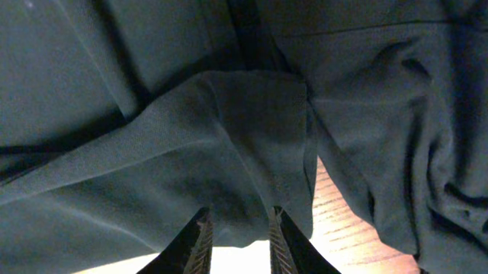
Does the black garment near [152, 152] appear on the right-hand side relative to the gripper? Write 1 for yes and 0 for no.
0

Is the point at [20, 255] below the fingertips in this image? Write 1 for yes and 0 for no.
1

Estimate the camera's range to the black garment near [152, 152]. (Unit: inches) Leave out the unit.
5.3

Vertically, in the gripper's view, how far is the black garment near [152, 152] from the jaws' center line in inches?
0.3 up

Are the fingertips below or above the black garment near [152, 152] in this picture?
below

